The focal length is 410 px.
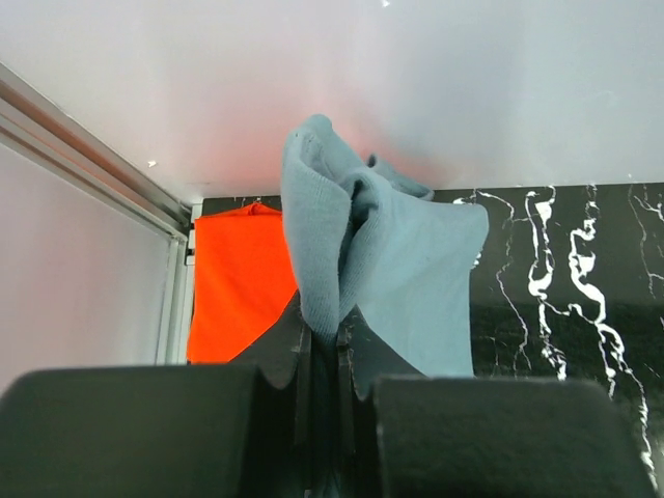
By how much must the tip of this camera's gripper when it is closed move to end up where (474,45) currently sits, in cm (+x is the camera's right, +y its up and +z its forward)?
(8.0, 13.4, 7.1)

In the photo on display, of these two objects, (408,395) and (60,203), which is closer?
(408,395)

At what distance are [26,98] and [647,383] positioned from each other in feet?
1.681

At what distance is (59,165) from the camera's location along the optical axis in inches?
11.55

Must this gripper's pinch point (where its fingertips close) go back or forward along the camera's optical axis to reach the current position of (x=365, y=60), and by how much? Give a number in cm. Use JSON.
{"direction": "forward", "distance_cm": 8.4}

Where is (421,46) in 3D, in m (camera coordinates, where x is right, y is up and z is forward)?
(0.049, 0.114, 0.221)

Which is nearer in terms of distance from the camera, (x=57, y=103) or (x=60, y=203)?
(x=57, y=103)

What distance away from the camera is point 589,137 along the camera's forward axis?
0.311m

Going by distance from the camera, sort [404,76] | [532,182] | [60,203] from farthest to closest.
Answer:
1. [532,182]
2. [60,203]
3. [404,76]

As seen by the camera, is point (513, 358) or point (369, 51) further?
point (513, 358)

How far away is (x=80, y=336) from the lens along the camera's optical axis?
0.319 meters

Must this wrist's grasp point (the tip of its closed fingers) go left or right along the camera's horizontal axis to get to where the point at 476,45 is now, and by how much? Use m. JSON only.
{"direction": "right", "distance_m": 0.081}

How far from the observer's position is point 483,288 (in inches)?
14.81

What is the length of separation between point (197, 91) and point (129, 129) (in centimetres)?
7.9

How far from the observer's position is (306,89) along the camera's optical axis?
0.850 feet

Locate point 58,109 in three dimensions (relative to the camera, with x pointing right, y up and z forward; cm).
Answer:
(-18.9, 9.8, 27.5)

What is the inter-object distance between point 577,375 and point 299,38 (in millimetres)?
345

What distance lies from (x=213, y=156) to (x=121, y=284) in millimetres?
148

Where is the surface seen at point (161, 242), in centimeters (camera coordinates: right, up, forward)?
(-18.7, 1.1, 43.7)

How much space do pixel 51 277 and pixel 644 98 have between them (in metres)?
0.430

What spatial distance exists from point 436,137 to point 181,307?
0.994 ft

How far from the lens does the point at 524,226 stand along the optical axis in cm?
38.7

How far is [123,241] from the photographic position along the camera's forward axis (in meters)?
0.376

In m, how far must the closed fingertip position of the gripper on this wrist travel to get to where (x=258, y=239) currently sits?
0.258

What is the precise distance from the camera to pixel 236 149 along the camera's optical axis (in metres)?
0.334

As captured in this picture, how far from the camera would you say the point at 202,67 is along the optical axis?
0.239m

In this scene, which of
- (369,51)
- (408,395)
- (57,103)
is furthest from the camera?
(57,103)
